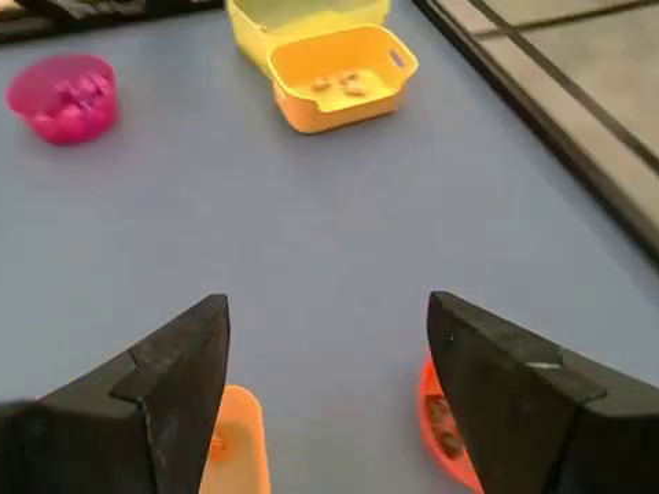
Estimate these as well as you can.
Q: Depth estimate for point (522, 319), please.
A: 40.4 centimetres
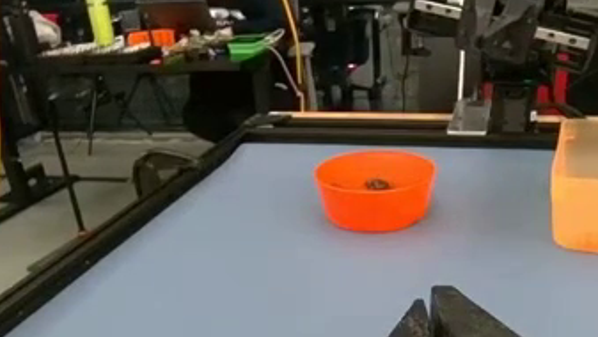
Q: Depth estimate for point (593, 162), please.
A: 58.8 centimetres
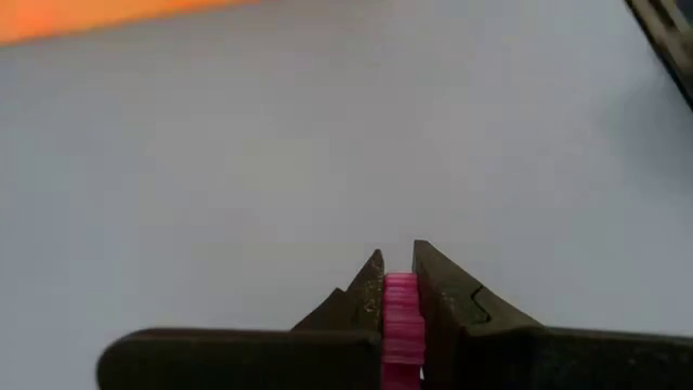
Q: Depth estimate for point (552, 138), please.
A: 16.7 centimetres
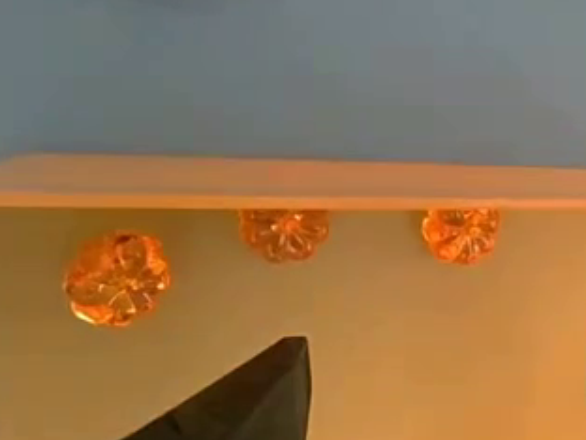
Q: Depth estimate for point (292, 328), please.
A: 17.7 centimetres
